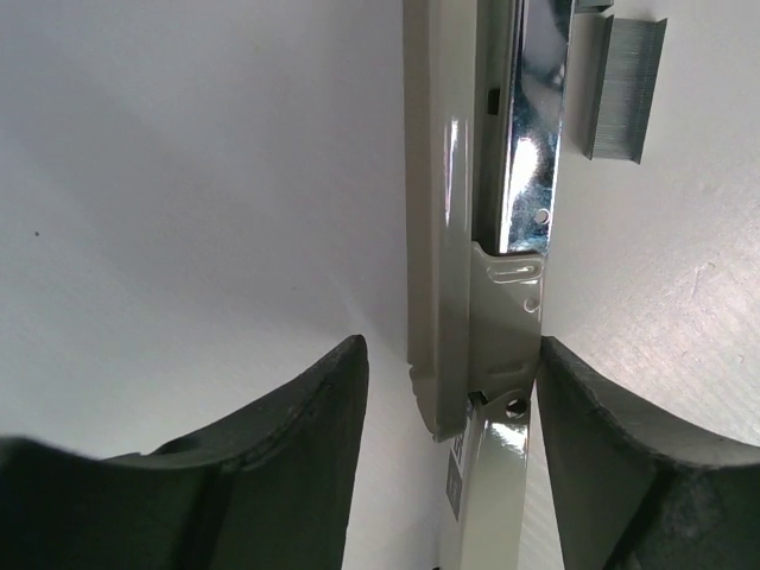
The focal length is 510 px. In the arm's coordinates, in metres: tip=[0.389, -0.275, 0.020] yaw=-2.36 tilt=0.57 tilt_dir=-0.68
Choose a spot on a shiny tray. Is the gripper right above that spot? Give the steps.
Shiny tray: at (532, 119)
Going straight down, the gripper lands at: (450, 348)
Error right in the image: about 0.020 m
Error up in the image: about 0.064 m
Image right, in the arm's axes = (cos(yaw), sin(yaw)) = (cos(-2.36), sin(-2.36)) = (-0.710, -0.704)
Image up, in the arm's axes = (-sin(yaw), cos(yaw)) = (0.704, -0.710)
Move = error right * image right + error up * image up = 0.020 * (-0.710, -0.704) + 0.064 * (0.704, -0.710) = (0.031, -0.060) m
New position = tip + move = (0.389, -0.275) + (0.031, -0.060) = (0.420, -0.335) m
Distance to move = sqrt(0.031^2 + (-0.060)^2) = 0.068 m
Lined up (within 0.02 m)? 0.068 >= 0.02, so no
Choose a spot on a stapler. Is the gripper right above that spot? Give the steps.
Stapler: at (443, 178)
Going straight down, the gripper lands at: (450, 348)
Error right in the image: about 0.001 m
Error up in the image: about 0.052 m
Image right, in the arm's axes = (cos(yaw), sin(yaw)) = (cos(-2.36), sin(-2.36)) = (-0.710, -0.704)
Image up, in the arm's axes = (-sin(yaw), cos(yaw)) = (0.704, -0.710)
Move = error right * image right + error up * image up = 0.001 * (-0.710, -0.704) + 0.052 * (0.704, -0.710) = (0.036, -0.038) m
New position = tip + move = (0.389, -0.275) + (0.036, -0.038) = (0.425, -0.313) m
Distance to move = sqrt(0.036^2 + (-0.038)^2) = 0.052 m
Lined up (within 0.02 m)? 0.052 >= 0.02, so no
